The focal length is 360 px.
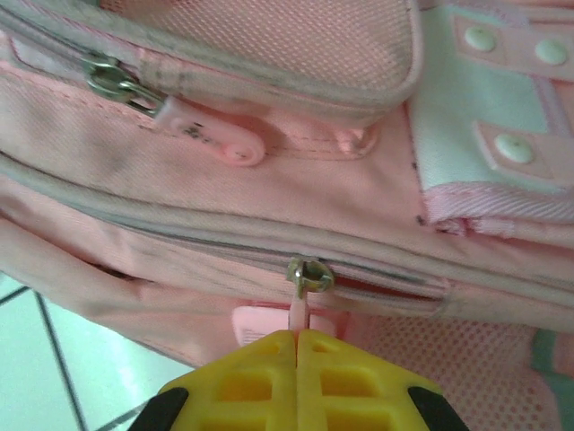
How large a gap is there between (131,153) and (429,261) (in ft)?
0.301

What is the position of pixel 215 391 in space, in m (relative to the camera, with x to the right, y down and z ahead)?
(-0.013, 0.032, 0.065)

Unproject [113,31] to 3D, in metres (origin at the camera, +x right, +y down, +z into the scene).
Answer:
(-0.038, -0.041, 0.076)

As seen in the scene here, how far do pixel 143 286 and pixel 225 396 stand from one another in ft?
0.237

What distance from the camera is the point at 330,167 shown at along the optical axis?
0.111 m

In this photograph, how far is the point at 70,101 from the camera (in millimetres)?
99

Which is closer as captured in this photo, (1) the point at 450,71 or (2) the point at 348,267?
(2) the point at 348,267

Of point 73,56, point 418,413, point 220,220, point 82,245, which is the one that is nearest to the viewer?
point 418,413

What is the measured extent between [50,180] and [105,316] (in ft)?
0.195

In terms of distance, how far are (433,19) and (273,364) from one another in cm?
15.4

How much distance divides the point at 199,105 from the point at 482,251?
9.1cm

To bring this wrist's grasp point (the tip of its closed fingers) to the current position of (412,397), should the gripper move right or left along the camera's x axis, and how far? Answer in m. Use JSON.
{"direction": "right", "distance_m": 0.019}

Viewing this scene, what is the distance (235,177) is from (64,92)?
0.053 metres

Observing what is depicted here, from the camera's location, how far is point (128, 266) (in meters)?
0.121

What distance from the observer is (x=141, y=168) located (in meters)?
0.101

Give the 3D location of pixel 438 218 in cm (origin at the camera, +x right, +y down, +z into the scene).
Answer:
(4.6, 0.0, 10.8)

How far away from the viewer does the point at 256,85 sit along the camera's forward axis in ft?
0.277

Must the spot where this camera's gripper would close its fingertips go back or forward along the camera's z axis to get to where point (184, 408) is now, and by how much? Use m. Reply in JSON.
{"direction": "back", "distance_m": 0.035}

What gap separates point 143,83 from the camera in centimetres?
8.1

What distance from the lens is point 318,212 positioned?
101 millimetres

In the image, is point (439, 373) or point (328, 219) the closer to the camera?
point (328, 219)

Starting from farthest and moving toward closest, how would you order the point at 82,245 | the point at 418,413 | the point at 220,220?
the point at 82,245 → the point at 220,220 → the point at 418,413

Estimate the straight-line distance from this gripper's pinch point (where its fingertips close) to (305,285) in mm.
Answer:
18

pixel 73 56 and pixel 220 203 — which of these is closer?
pixel 73 56

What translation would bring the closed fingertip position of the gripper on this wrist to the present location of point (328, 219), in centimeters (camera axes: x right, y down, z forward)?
(1.0, -3.4, 0.8)

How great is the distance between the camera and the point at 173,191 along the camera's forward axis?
0.329ft

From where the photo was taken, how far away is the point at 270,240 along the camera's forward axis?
101 mm
